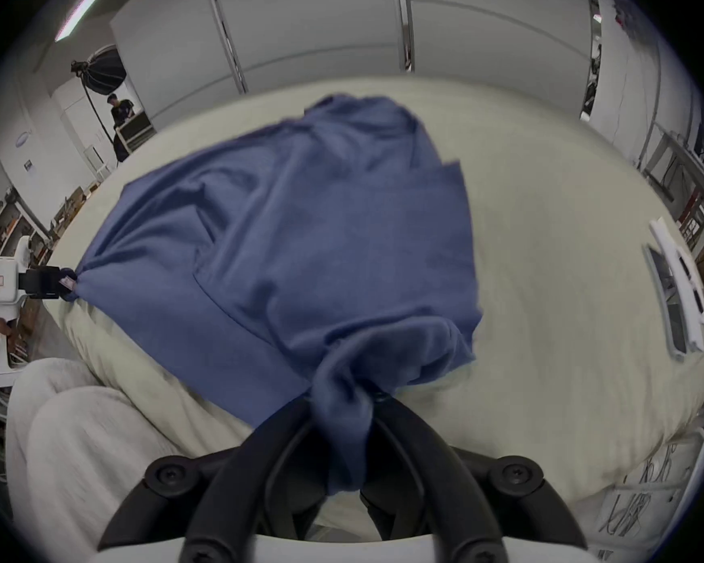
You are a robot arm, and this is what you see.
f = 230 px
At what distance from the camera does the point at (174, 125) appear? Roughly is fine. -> Around 553 mm.
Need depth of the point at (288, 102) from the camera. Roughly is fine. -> Around 349 mm.
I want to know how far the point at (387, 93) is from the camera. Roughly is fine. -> Around 319 mm.
